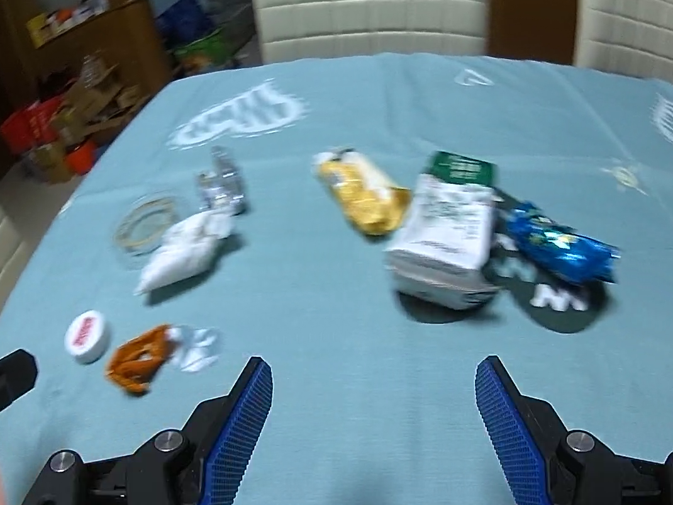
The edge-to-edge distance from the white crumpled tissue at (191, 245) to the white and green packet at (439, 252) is 4.9 inches.
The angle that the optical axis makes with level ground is 48°.
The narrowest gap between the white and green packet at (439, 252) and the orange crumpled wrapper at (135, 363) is 5.6 inches.
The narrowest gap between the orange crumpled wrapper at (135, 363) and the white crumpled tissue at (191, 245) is 1.4 inches.
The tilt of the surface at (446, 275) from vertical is 27°.
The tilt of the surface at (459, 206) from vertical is 86°.
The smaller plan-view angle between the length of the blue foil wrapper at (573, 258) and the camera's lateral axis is 68°.
